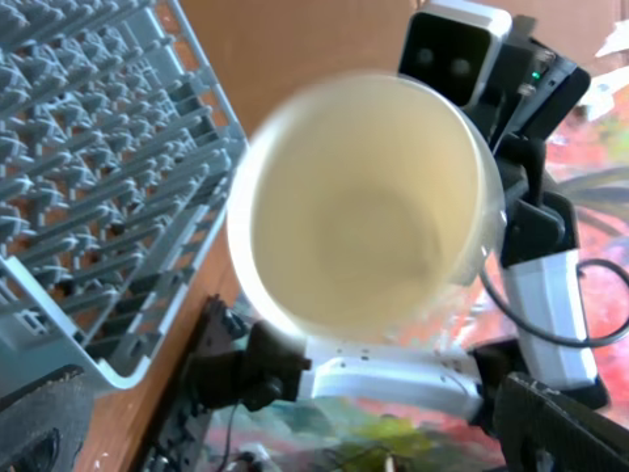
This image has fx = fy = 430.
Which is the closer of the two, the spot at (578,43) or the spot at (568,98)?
the spot at (568,98)
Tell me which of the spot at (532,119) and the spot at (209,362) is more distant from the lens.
the spot at (209,362)
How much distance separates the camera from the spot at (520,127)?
294 millimetres
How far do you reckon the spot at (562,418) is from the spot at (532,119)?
261 millimetres
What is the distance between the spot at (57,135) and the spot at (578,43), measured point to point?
975 millimetres
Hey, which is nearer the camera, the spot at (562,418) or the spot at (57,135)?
the spot at (562,418)
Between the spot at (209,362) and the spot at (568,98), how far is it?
431 millimetres
